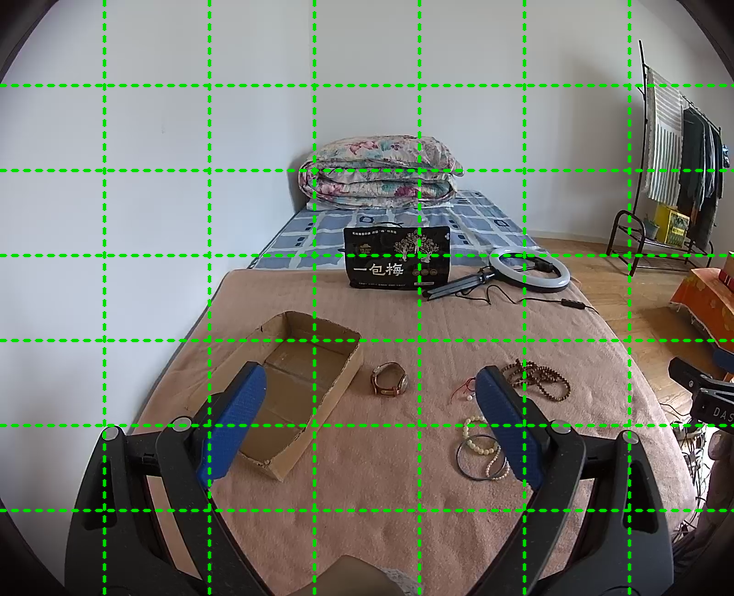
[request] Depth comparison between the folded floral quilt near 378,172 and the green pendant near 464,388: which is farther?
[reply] folded floral quilt
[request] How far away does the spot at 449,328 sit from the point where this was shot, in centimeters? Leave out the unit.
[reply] 53.9
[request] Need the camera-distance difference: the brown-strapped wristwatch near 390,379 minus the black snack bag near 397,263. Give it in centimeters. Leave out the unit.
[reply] -19.0
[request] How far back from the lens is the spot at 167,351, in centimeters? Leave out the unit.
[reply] 46.7
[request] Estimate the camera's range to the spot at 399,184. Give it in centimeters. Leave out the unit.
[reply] 122.0
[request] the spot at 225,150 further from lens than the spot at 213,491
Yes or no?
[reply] yes
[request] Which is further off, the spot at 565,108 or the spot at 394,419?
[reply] spot at 565,108
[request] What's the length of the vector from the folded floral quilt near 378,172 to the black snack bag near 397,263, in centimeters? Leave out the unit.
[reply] 72.4
